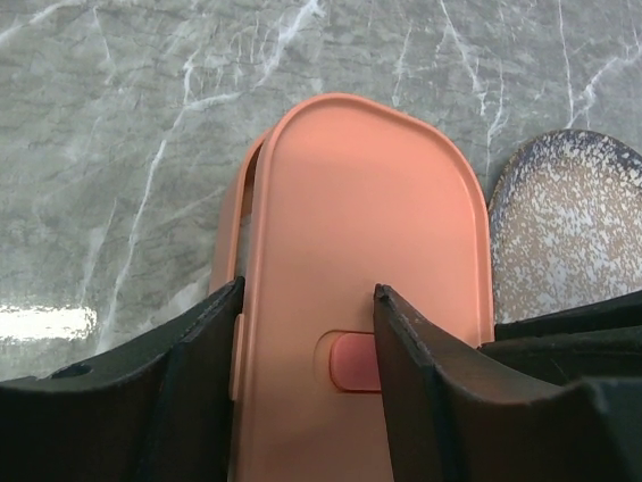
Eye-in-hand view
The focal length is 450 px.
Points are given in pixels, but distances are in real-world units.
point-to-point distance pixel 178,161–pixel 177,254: 4.3 cm
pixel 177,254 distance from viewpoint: 19.1 cm
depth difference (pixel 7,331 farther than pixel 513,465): 10.9 cm
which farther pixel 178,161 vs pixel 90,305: pixel 178,161
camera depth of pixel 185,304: 18.7 cm
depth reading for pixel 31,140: 17.9 cm
